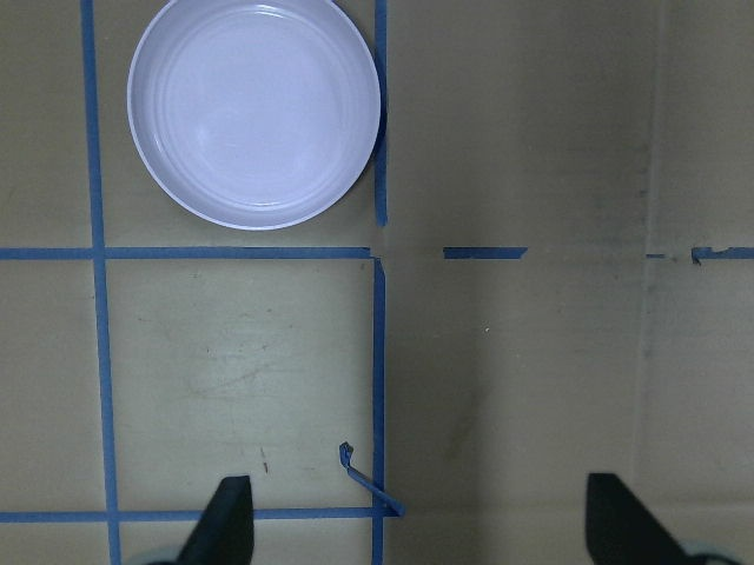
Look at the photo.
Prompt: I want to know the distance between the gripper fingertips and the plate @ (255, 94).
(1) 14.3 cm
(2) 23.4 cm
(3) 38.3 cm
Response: (3)

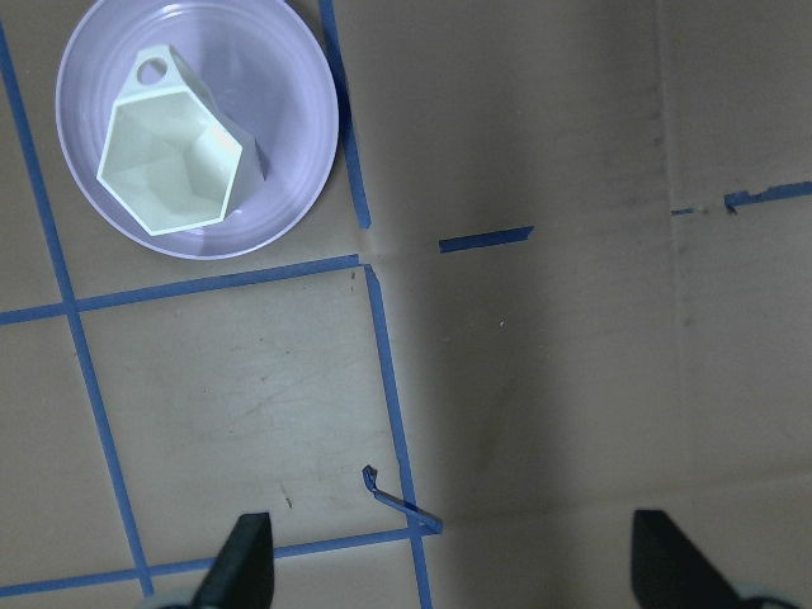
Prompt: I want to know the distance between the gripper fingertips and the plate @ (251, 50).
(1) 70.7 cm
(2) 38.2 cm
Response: (2)

